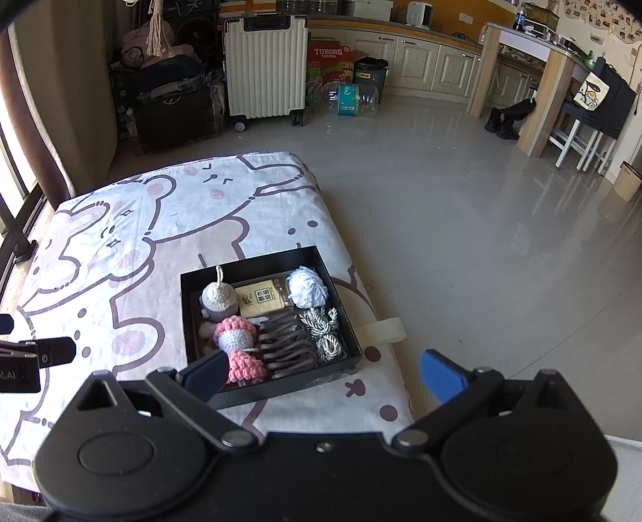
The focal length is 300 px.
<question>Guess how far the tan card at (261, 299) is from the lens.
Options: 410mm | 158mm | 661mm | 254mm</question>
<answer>410mm</answer>
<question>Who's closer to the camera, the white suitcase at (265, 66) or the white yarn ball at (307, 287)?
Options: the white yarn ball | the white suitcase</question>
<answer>the white yarn ball</answer>
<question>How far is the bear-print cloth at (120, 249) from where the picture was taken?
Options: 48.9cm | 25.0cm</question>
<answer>48.9cm</answer>
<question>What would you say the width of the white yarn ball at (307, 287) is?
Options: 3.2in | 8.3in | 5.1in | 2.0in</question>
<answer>2.0in</answer>
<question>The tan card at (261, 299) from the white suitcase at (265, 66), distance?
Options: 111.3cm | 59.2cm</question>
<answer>111.3cm</answer>
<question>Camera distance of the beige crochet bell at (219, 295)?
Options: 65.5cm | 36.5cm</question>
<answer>36.5cm</answer>
